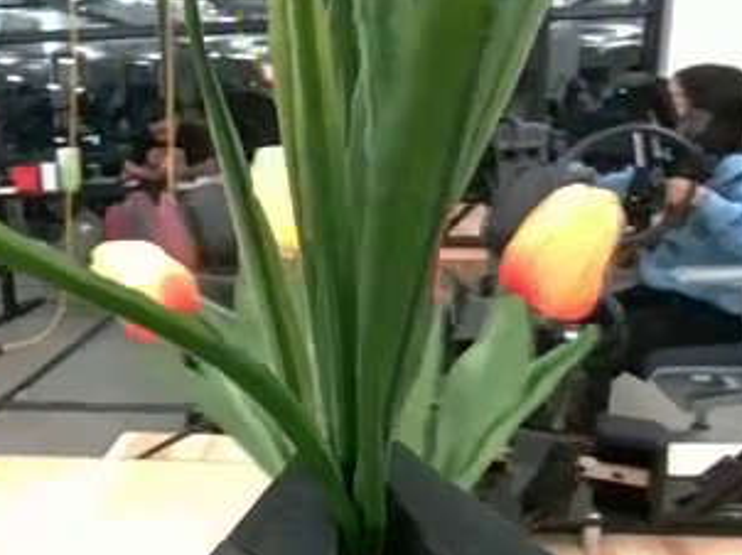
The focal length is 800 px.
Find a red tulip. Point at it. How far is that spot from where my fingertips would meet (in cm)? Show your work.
Where the fingertips would meet: pixel (361, 481), depth ≈ 11.0 cm
Red tulip: pixel (558, 256), depth ≈ 27.5 cm
Forward = object depth − fingertip depth = 27.5 − 11.0 = 16.5 cm
Right of the fingertips ≈ 8.4 cm
Down from the fingertips ≈ -4.9 cm
Total distance = √(forward² + right² + down²) = √(16.5² + 8.4² + (-4.9)²) = 19.2 cm
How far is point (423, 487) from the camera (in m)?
0.089
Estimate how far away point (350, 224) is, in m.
0.097
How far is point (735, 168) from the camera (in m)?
2.174
